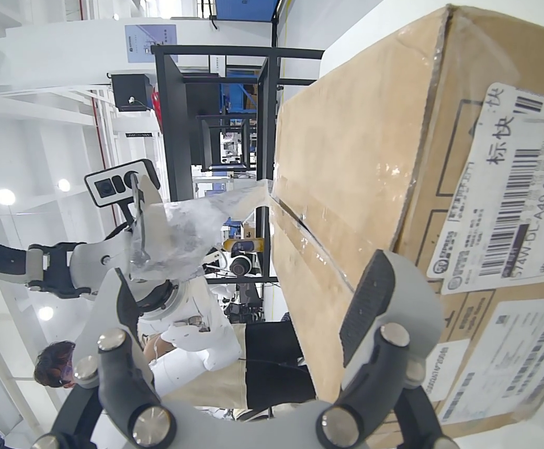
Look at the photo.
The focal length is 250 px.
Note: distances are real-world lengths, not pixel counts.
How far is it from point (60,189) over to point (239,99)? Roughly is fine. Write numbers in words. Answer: Eleven feet
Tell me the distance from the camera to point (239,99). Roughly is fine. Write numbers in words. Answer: Twelve feet
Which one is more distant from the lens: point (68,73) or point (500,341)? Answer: Point (68,73)
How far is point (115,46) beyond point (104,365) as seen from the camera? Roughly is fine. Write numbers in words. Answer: Ten feet
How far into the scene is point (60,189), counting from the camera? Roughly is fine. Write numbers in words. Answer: Thirteen feet
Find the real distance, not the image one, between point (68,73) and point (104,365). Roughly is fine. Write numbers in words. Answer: Fifteen feet
